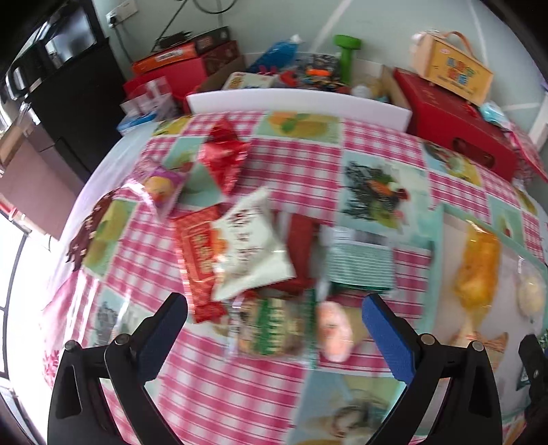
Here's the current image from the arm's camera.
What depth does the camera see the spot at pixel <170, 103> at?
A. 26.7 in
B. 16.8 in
B
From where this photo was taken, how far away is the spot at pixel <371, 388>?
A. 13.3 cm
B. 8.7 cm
A
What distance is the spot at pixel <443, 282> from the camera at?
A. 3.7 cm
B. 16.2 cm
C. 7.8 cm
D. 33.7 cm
B
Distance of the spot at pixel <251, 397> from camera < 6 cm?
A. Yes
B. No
B
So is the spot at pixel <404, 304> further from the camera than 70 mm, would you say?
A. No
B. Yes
B
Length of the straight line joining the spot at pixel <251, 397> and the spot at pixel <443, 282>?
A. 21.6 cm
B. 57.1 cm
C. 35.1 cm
A
